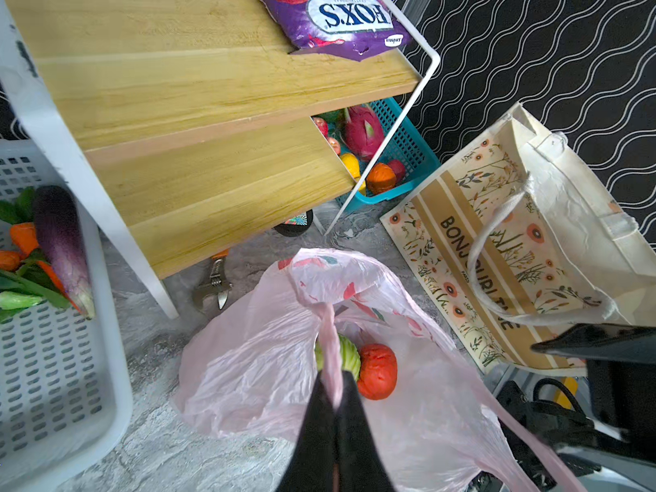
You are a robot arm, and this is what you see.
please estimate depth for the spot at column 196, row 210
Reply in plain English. The estimated depth of the spot at column 196, row 210 from the camera is 317 millimeters.
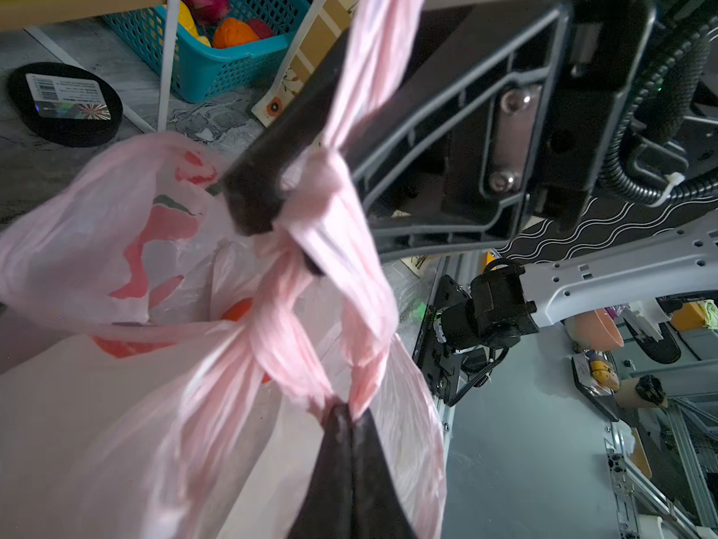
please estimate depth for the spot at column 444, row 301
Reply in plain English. The estimated depth of the spot at column 444, row 301 from the camera is 522 millimeters.
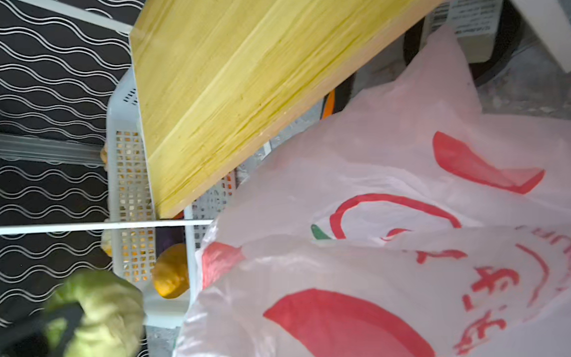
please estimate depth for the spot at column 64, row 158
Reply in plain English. The estimated depth of the spot at column 64, row 158 from the camera is 763 millimeters.
